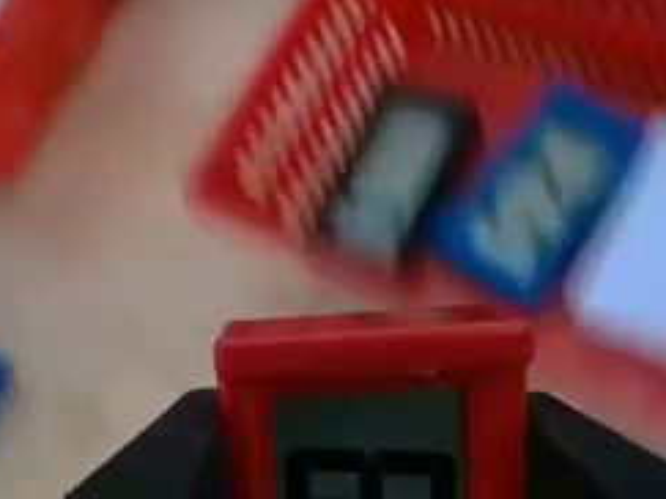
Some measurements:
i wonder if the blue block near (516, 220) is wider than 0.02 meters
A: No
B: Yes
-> B
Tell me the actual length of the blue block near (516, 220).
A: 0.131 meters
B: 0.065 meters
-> B
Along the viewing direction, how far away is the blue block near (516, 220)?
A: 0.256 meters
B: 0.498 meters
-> A
